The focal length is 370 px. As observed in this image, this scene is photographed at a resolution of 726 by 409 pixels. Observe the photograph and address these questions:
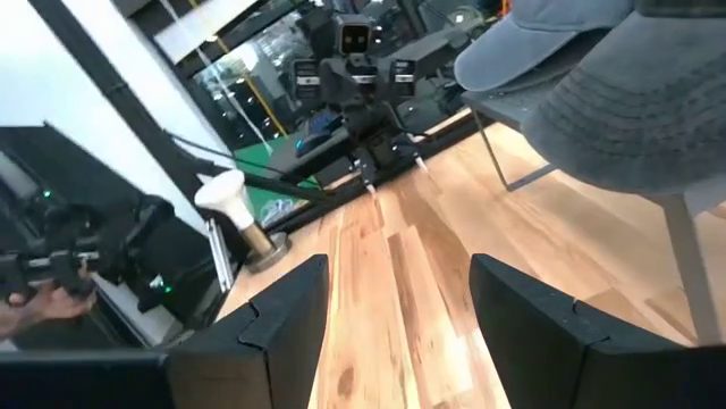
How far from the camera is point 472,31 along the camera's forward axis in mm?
1030

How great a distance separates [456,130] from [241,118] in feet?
11.37

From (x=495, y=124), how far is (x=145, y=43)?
3.56m

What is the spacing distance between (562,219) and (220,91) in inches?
152.67

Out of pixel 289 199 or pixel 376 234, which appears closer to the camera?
pixel 376 234

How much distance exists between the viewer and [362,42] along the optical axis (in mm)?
531

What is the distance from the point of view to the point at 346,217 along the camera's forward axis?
679mm

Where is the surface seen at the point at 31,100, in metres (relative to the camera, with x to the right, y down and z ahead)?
(-2.320, -0.711, 2.478)

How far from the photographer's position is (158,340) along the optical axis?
2.86 metres

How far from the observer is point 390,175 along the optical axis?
2.352 ft

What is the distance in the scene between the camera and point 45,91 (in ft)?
8.18

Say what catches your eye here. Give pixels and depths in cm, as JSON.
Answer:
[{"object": "dark cap", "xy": [647, 102], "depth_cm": 14.3}]

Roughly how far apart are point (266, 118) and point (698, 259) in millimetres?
3996

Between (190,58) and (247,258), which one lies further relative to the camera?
(190,58)

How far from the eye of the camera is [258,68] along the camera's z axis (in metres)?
3.69

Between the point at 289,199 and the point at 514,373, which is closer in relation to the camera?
the point at 514,373

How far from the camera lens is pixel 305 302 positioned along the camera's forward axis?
0.08 metres

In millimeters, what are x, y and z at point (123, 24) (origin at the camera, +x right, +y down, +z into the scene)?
(-2010, -1464, 2943)
